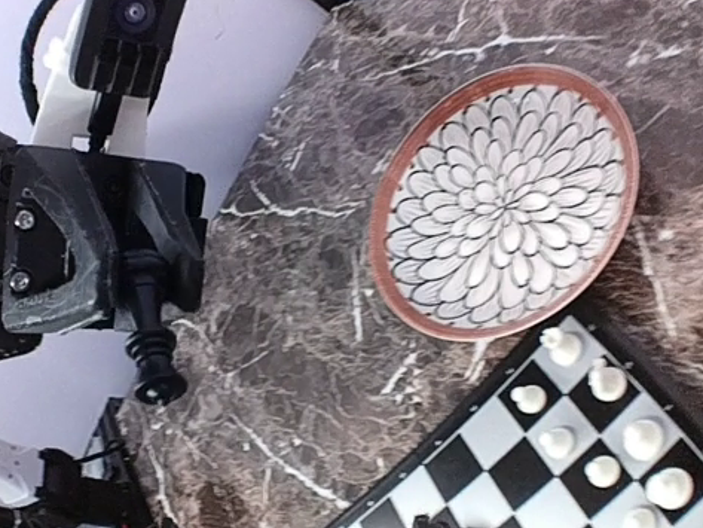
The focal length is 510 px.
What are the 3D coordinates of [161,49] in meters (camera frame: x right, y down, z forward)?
(-0.069, -0.081, 0.170)

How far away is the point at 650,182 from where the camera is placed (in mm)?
283

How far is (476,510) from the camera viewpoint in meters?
0.26

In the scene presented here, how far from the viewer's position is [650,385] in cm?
22.7

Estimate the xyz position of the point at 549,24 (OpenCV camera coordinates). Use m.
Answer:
(0.174, -0.206, 0.388)

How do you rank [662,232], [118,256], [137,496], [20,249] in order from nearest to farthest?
1. [118,256]
2. [20,249]
3. [662,232]
4. [137,496]

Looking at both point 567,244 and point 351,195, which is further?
point 351,195

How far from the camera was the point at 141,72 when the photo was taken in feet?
0.56

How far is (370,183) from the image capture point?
0.48 metres

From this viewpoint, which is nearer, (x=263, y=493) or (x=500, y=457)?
(x=500, y=457)

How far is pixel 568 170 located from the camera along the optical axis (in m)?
0.32

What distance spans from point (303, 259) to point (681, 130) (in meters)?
0.36

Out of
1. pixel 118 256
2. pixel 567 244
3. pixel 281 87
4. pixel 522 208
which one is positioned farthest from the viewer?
pixel 281 87

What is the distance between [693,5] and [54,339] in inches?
33.19

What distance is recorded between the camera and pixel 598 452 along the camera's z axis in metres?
0.23

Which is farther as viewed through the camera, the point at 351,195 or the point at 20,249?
the point at 351,195

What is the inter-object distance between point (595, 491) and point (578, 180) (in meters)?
0.19

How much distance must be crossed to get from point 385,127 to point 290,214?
14.3 cm

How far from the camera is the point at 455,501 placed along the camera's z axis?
27.6cm

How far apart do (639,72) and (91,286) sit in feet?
1.20

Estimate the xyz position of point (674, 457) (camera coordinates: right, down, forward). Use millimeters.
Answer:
(160, 90, 203)

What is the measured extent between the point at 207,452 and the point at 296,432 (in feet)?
0.46

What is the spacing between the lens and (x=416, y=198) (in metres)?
0.40
